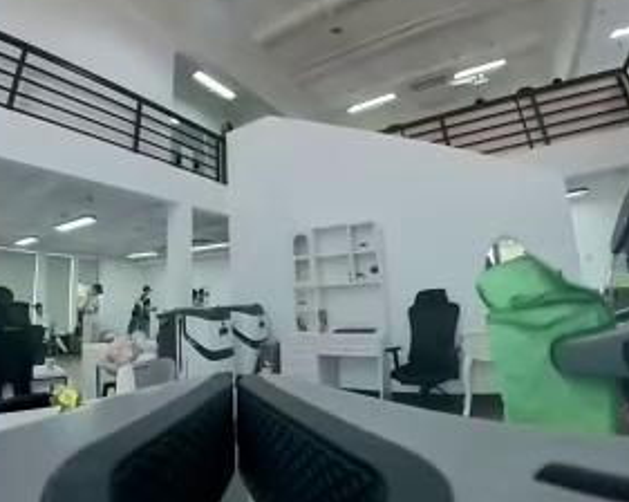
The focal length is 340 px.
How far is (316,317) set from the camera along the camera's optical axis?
358.3 cm

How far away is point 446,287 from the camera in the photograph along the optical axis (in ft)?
10.721

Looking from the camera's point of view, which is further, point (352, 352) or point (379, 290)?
point (379, 290)

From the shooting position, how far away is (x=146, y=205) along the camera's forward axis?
4.182m

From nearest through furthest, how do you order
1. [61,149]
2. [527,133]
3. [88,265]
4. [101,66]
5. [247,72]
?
[61,149], [101,66], [527,133], [247,72], [88,265]

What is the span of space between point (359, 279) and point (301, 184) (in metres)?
1.274

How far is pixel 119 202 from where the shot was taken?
3925 mm

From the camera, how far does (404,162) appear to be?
3.484 meters

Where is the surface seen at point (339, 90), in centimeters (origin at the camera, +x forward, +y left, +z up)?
(746.4, -68.8, 368.7)

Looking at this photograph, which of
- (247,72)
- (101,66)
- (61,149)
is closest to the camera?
(61,149)

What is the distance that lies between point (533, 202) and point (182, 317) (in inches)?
135.46

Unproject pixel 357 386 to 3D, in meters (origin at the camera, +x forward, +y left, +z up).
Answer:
(3.568, -0.477, -1.422)

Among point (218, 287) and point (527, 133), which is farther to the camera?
point (218, 287)

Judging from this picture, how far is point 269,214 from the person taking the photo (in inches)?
159.73

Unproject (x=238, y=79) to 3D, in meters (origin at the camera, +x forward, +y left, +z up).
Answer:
(5.209, 1.204, 2.931)

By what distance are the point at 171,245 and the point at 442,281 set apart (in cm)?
292.2

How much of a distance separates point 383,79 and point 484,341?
20.833 feet

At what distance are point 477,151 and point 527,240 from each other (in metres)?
2.193

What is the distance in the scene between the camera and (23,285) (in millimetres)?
5496

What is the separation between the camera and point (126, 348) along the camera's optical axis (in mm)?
1069

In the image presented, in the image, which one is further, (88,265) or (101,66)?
(88,265)

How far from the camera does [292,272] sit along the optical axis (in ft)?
12.202

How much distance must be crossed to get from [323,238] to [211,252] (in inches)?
150.35
